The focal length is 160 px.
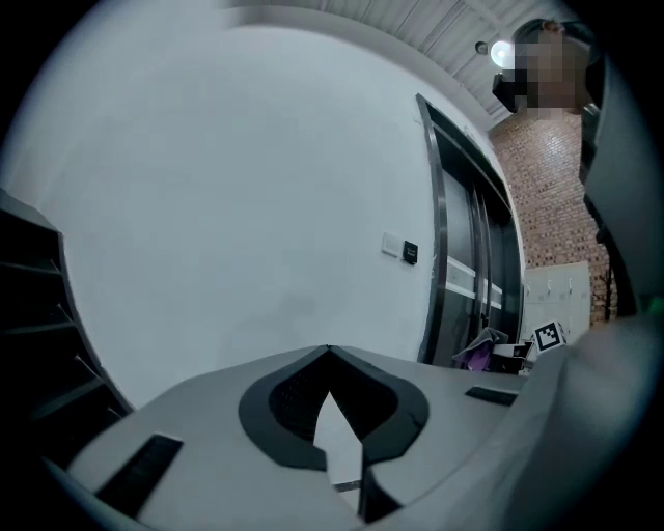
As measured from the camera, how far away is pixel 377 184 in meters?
0.665

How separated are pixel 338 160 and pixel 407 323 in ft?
2.518

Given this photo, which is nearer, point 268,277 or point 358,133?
point 268,277

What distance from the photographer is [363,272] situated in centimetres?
57.6

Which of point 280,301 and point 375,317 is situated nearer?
point 280,301

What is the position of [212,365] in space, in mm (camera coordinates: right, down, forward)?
(-389, 339, 378)

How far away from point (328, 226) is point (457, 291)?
1.110 meters

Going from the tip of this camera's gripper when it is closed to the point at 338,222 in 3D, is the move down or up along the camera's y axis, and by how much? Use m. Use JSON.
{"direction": "up", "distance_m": 0.199}

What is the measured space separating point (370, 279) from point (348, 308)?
0.458 feet

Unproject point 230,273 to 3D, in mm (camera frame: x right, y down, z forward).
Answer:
(-321, 38, 446)

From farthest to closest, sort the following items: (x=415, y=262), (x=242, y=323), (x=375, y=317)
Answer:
(x=415, y=262)
(x=375, y=317)
(x=242, y=323)

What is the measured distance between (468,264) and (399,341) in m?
1.061

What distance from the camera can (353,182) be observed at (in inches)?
24.71

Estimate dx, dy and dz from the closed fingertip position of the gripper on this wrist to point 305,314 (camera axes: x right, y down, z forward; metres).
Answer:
(-0.095, 0.122, 0.384)

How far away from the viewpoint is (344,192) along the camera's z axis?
1.988 feet

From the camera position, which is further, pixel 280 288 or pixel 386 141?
pixel 386 141

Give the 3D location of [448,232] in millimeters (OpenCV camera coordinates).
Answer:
(912, -224, 1057)

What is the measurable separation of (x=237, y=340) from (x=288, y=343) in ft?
0.546

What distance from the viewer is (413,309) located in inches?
24.42

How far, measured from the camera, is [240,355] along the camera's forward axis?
41.4cm

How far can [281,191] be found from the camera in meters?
0.532

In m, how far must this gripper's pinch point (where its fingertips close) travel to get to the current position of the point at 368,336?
0.508

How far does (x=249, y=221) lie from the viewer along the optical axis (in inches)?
19.12

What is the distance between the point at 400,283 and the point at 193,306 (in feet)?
2.501

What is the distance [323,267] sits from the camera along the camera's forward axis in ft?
1.753

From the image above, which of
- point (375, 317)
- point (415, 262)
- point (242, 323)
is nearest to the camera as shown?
point (242, 323)

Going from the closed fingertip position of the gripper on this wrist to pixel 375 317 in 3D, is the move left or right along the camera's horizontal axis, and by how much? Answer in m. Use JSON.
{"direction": "right", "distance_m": 0.153}
